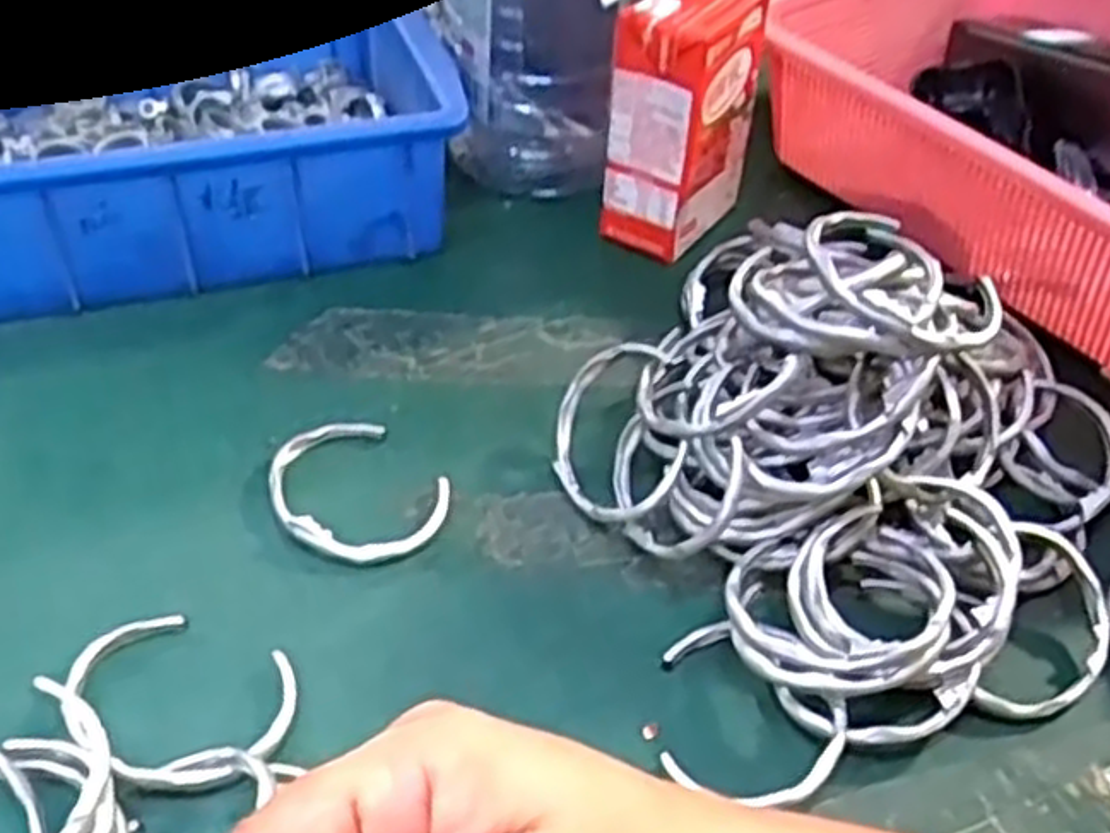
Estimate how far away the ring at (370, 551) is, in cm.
39.5
